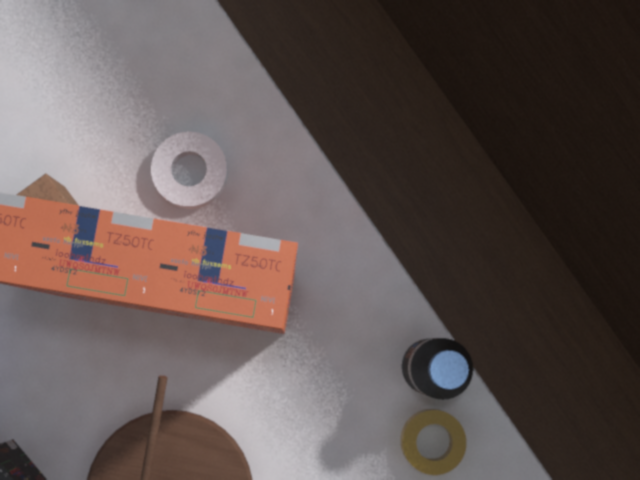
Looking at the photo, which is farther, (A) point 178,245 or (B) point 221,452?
(B) point 221,452

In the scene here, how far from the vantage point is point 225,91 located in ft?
3.176

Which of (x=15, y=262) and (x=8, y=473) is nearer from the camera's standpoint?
(x=15, y=262)

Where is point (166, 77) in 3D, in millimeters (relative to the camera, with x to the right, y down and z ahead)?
(-141, -150, 968)

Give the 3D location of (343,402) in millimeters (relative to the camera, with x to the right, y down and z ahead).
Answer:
(21, 146, 943)

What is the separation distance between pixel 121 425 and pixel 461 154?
0.997 m

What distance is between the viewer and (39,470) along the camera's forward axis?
92.8 cm

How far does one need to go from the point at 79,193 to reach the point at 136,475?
258 mm

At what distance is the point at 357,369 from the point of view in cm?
94.6

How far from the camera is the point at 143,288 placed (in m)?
0.659

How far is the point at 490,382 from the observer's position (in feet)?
5.738

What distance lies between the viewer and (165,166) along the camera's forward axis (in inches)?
37.01

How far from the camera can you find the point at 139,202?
955 millimetres

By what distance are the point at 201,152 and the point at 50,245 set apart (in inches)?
11.86

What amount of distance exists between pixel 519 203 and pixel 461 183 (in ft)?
0.341

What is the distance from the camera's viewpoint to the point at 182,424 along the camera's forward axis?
923 mm

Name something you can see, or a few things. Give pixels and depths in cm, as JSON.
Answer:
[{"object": "bottle", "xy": [437, 368], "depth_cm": 83.1}]

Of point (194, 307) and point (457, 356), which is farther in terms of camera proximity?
point (457, 356)
